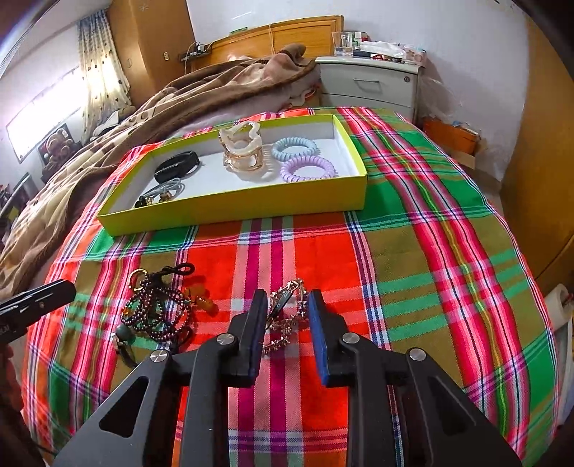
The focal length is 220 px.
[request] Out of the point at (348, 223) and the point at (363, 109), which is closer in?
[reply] The point at (348, 223), it seems.
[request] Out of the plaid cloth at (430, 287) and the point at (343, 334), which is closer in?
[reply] The point at (343, 334), it seems.
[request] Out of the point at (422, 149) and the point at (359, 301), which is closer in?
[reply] The point at (359, 301), it seems.
